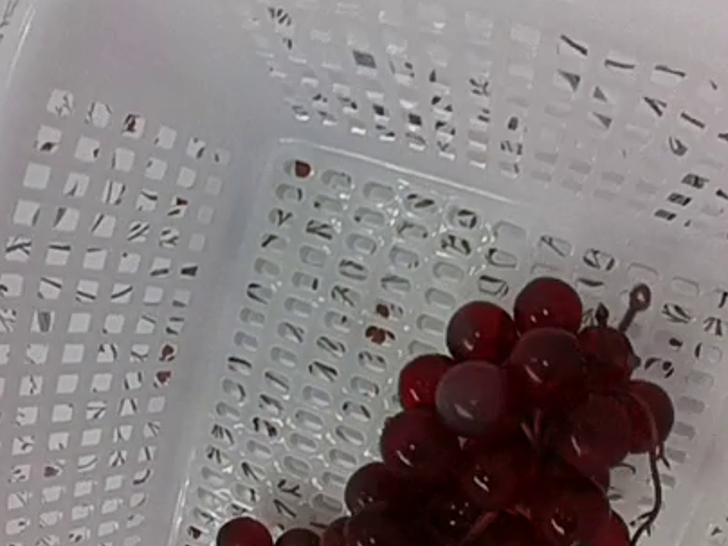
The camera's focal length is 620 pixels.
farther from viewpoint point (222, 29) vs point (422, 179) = point (422, 179)
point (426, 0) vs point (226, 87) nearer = point (426, 0)
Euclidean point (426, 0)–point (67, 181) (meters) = 0.105
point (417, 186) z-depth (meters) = 0.209
